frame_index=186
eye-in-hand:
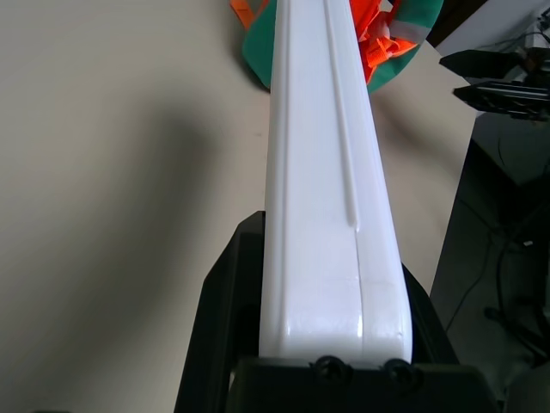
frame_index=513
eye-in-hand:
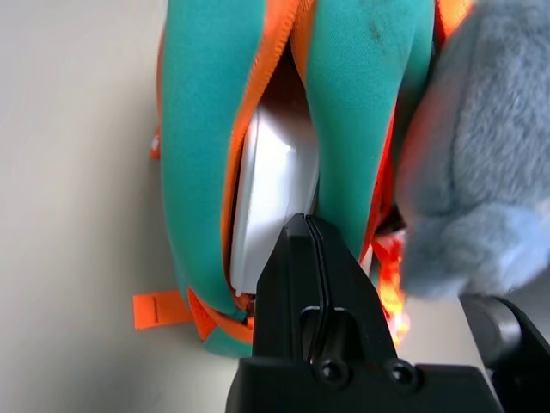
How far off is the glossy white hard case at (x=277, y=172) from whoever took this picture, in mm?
Somewhere near 122mm.

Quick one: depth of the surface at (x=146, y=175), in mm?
Roughly 304mm.

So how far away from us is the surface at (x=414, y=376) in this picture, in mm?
That's 62mm.

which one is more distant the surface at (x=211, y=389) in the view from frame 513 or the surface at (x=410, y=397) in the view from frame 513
Looks like the surface at (x=211, y=389) in the view from frame 513.

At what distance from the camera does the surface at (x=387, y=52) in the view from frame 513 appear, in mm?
I'd estimate 94mm.

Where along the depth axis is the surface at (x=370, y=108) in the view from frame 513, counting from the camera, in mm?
Depth: 99mm.

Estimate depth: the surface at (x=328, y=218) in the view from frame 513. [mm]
The camera is 121mm from the surface at (x=328, y=218) in the view from frame 513.

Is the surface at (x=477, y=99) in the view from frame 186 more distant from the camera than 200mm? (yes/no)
Yes

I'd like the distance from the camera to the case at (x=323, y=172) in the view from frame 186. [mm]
91mm.

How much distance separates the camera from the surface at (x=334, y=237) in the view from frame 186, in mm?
I'd say 82mm.

